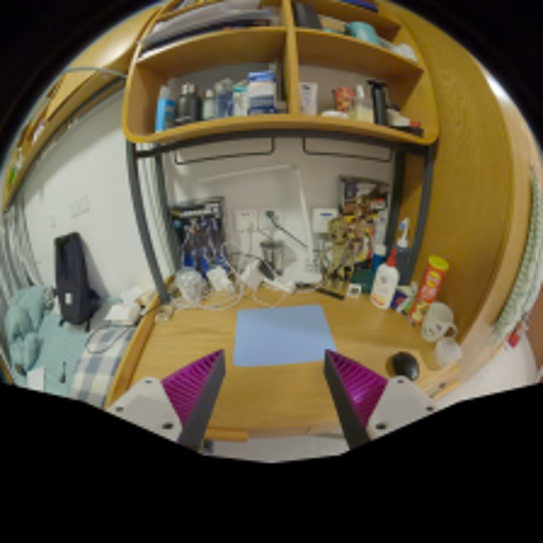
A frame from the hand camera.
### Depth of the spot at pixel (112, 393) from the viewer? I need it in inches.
About 12.7 in from the camera.

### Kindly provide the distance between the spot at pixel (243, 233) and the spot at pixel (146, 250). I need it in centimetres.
They're about 36.9 cm apart.

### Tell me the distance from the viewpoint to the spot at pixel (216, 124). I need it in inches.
About 14.6 in from the camera.

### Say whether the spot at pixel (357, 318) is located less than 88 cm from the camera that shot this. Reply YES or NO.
YES

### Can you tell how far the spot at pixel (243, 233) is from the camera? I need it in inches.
It's about 31.6 in away.

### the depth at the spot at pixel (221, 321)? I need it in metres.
It's about 0.626 m away.

